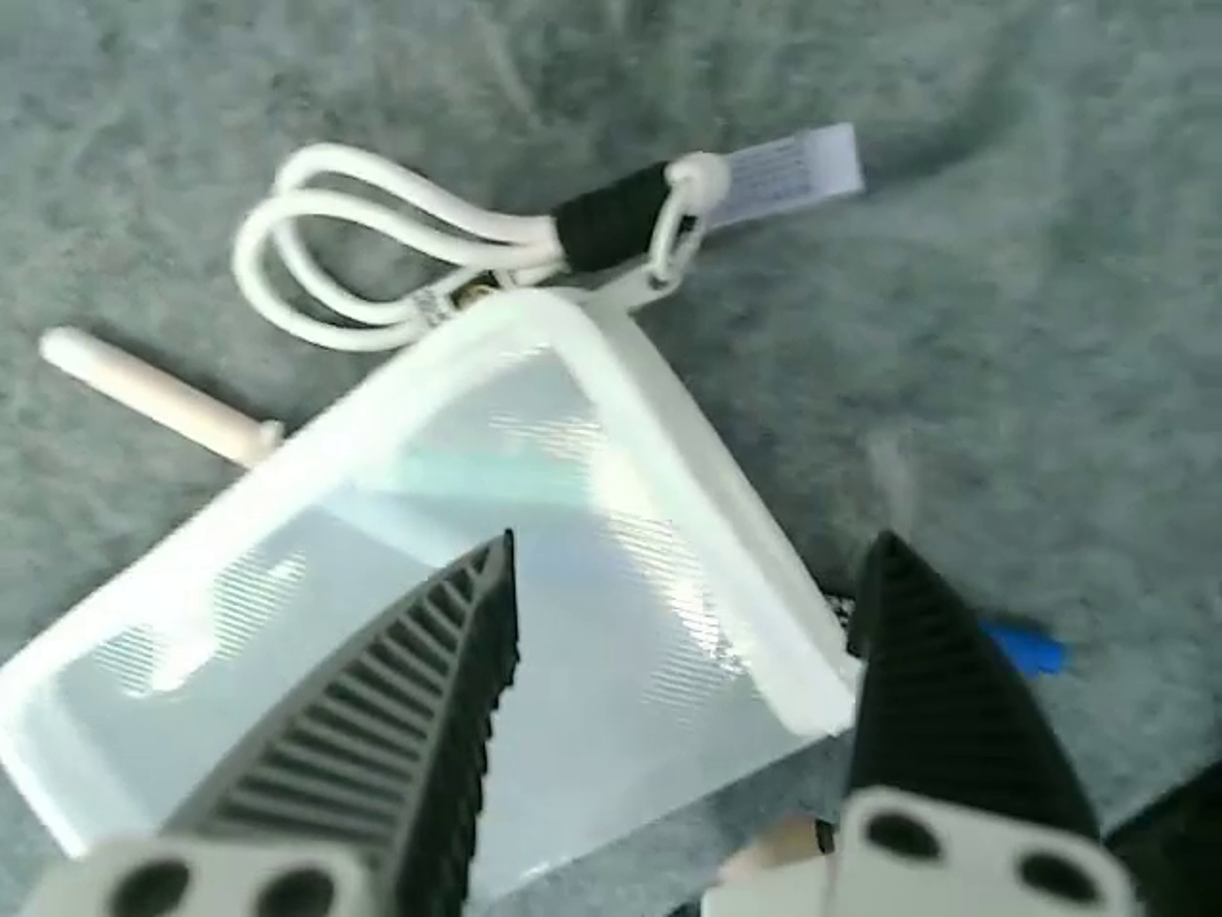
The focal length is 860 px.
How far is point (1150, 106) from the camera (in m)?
0.20
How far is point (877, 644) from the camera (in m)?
0.10
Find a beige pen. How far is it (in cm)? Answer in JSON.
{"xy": [153, 394], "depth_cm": 22.0}
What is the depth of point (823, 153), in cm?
20.6
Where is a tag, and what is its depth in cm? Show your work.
Location: (789, 169)
Edges: (771, 143), (790, 211)
Size in pixels = √((790 − 771)² + (211 − 143)²) = 71 px
Real size ≈ 1.6 cm
Depth = focal length × real size / size in pixels = 860 × 1.6 / 71 = 19.4 cm
